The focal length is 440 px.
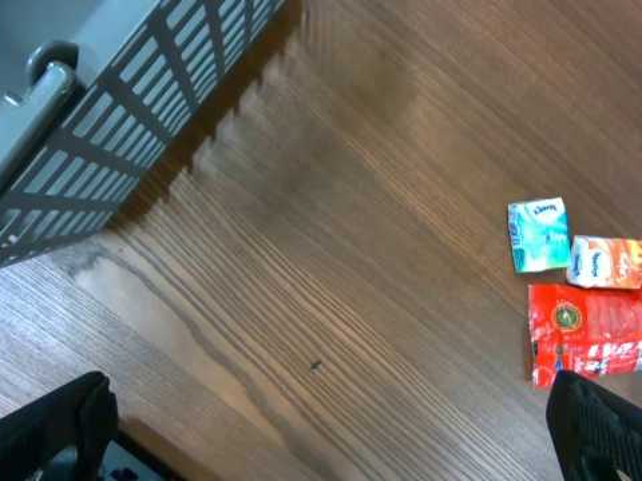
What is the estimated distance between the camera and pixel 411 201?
0.449 m

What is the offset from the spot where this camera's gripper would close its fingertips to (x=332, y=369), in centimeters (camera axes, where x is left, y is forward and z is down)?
(-1.0, 34.7, 9.7)

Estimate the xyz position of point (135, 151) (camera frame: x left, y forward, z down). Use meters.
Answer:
(0.131, 0.311, -0.063)

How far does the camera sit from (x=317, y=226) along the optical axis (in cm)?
44.0

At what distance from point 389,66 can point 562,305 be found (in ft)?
1.015

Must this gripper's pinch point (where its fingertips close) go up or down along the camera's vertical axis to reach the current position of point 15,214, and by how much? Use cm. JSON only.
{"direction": "up", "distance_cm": 4.7}

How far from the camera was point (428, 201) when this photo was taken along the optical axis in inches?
17.73

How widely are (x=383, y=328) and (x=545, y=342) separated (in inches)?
6.86

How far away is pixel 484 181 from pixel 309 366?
26.7 centimetres

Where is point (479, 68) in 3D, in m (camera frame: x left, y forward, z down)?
(-0.168, 0.454, -0.182)

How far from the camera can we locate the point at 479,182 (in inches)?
17.93

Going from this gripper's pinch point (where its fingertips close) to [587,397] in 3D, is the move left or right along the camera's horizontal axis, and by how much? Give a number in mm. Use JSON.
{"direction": "right", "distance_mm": 48}

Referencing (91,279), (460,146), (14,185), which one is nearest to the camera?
(14,185)

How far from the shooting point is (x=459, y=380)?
45.5 cm

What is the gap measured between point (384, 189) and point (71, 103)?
1.010 ft

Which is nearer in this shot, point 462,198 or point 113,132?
point 113,132

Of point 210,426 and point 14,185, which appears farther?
point 210,426

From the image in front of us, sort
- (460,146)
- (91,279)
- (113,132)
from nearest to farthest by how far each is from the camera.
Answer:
(113,132) < (91,279) < (460,146)

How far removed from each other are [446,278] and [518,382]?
14.1 centimetres

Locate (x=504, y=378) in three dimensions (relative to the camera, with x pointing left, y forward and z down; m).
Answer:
(-0.198, 0.460, 0.149)

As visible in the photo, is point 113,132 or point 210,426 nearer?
point 113,132

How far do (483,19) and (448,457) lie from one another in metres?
0.468

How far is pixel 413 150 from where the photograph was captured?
449 millimetres

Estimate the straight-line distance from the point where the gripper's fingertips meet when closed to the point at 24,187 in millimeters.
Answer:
189

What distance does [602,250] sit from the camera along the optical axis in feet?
1.446

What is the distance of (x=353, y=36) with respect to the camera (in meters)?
0.442

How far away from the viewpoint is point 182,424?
429 millimetres
